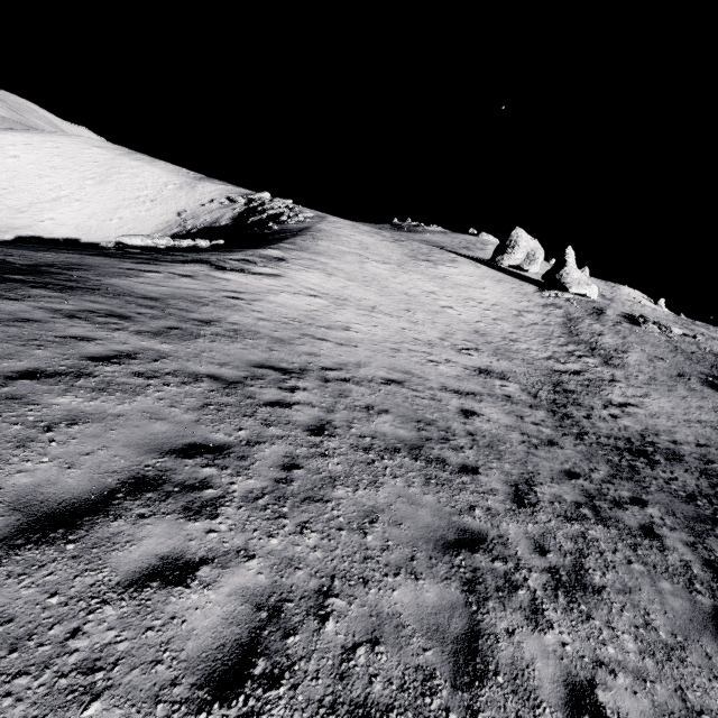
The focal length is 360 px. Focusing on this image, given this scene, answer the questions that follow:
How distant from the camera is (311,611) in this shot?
3.37m

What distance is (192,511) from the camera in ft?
13.1

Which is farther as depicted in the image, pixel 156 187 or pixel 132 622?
pixel 156 187

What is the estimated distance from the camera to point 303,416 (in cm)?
709

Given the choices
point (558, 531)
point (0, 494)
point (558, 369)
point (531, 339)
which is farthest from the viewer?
point (531, 339)

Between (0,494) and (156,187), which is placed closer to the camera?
(0,494)

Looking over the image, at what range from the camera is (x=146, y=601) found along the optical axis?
9.75 feet

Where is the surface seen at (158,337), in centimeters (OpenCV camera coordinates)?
(-466, -51, 836)

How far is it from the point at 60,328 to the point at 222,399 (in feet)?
12.5

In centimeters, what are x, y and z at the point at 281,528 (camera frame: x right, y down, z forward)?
(-91, 199, 420)

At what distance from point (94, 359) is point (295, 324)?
7.72 metres

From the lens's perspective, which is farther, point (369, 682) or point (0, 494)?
point (0, 494)

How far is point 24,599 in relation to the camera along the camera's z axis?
2699 millimetres

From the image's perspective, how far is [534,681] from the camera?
348 cm

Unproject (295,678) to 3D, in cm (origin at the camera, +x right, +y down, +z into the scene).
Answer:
(-50, 250, 282)

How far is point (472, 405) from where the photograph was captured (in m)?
12.4

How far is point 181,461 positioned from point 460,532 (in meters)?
4.07

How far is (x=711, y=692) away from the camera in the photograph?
13.5 ft

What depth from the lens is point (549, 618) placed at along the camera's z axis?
432 cm

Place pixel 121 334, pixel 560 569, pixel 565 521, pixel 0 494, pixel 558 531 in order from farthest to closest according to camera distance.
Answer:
pixel 121 334 > pixel 565 521 > pixel 558 531 > pixel 560 569 > pixel 0 494

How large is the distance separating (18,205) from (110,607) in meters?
78.3

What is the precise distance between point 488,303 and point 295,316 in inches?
1116

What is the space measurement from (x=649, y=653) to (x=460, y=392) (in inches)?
369
